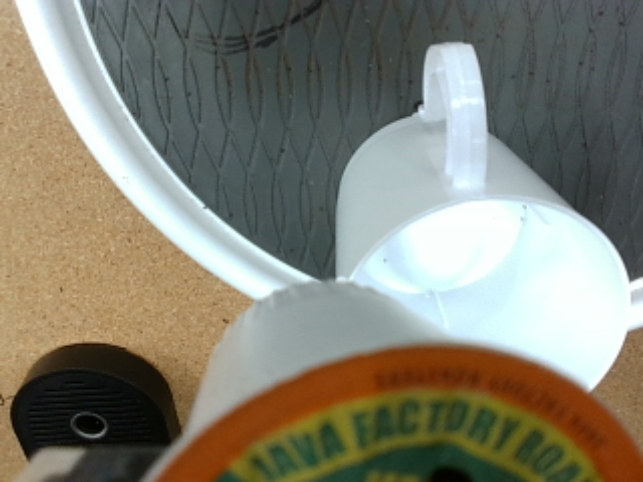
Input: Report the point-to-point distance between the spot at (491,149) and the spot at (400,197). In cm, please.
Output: 4.4 centimeters
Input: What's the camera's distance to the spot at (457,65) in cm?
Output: 13.9 centimeters
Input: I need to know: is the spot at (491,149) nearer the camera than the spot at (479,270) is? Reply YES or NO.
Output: YES
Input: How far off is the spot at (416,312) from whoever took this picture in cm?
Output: 21.8 centimeters
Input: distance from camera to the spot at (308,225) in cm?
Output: 22.9 centimeters
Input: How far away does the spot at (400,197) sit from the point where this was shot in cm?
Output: 15.2 centimeters
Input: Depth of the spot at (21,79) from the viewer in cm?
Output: 37.4 centimeters
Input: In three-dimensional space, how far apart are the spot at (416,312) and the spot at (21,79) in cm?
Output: 29.5 centimeters
